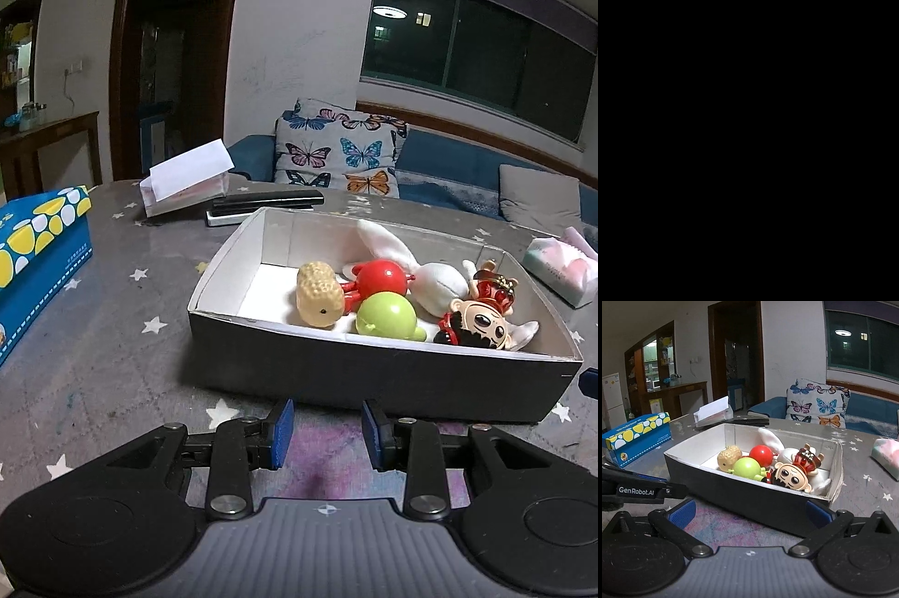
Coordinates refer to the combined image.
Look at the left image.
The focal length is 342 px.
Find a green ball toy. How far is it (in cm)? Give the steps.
Position in the image: (386, 317)
Endpoints: (358, 311), (416, 318)
Size in pixels = √((416 − 358)² + (318 − 311)²) = 58 px
Physical size ≈ 4.8 cm
Distance = focal length × physical size ÷ size in pixels = 342 × 4.8 ÷ 58 = 28.3 cm
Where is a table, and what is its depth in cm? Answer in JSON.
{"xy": [96, 368], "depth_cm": 23.5}
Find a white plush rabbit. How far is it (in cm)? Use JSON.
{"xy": [437, 280], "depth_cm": 31.0}
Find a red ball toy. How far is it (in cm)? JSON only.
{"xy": [381, 278], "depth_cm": 30.5}
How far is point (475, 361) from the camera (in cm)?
20.0
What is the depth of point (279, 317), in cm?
31.1
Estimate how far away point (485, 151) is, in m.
1.73
